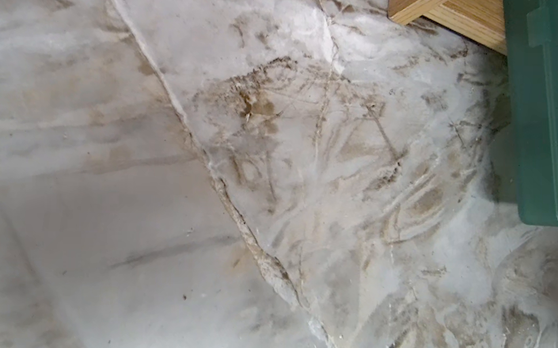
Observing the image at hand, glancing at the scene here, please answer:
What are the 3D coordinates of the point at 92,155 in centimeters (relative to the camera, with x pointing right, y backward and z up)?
(-7.6, -14.5, 0.7)

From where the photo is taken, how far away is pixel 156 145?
15.9 centimetres

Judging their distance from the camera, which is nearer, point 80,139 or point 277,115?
point 80,139

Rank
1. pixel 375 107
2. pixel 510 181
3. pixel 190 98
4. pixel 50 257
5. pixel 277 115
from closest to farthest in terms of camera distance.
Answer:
pixel 50 257 < pixel 190 98 < pixel 277 115 < pixel 375 107 < pixel 510 181

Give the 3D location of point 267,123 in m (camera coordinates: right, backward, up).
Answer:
(-0.007, -0.188, 0.023)

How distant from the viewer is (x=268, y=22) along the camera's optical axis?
194 millimetres

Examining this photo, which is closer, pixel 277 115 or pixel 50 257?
pixel 50 257

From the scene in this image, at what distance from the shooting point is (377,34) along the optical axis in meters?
0.23

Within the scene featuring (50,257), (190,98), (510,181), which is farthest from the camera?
(510,181)

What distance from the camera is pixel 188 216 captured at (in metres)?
0.16

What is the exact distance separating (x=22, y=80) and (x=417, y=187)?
0.667ft

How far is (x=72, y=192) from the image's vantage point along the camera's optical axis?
0.460ft

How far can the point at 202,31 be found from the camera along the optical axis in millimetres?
175

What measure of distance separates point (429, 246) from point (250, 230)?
0.11 m

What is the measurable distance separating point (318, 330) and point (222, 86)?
116 millimetres

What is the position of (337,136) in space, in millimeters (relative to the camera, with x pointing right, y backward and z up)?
(27, -209, 18)

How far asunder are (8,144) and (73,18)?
2.16 inches

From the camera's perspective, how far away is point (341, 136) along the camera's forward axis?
210 mm

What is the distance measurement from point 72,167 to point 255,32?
0.10 meters

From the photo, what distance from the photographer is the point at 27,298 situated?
129 mm

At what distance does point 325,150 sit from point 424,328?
10.4cm

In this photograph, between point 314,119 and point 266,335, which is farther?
point 314,119

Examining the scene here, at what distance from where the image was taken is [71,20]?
0.14 metres
